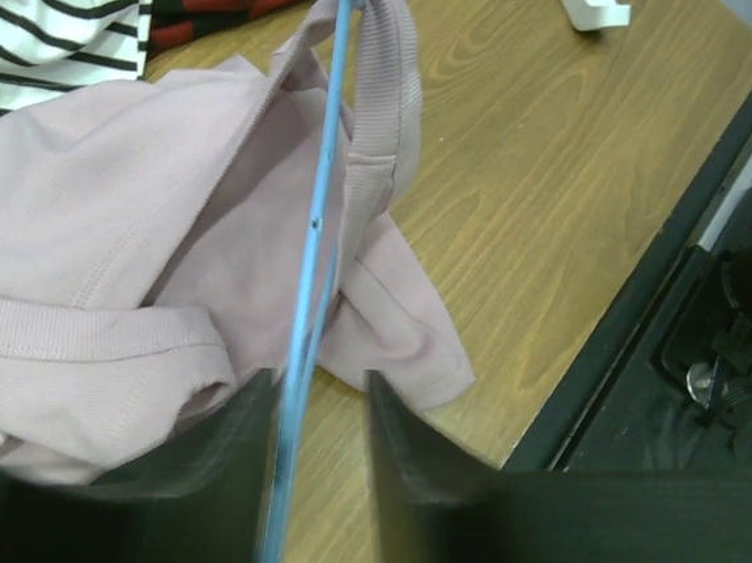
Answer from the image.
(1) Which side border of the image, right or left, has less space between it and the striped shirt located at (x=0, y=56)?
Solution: left
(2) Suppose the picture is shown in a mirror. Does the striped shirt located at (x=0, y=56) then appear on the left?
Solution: no
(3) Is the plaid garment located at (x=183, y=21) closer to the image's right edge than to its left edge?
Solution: no
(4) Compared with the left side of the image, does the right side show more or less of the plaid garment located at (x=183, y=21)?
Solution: less
